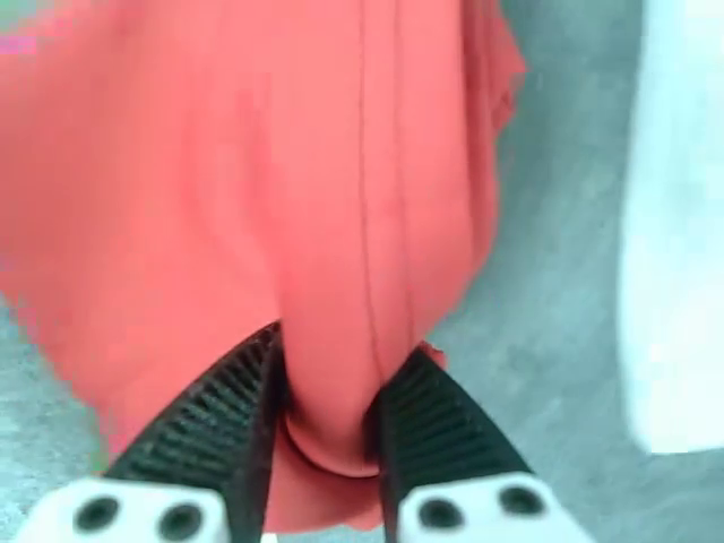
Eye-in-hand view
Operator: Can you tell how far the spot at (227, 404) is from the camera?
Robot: 3.9 in.
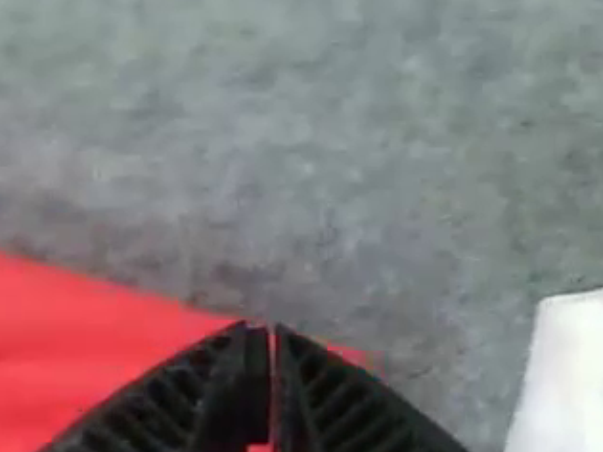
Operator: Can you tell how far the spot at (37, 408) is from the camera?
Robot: 6.2 in.
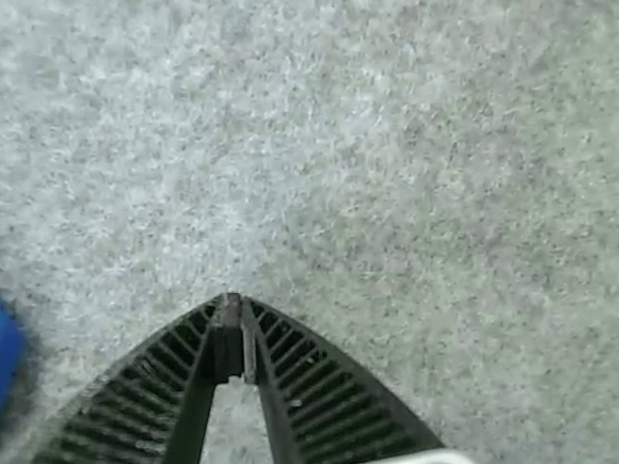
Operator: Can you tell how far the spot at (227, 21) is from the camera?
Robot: 5.4 in.
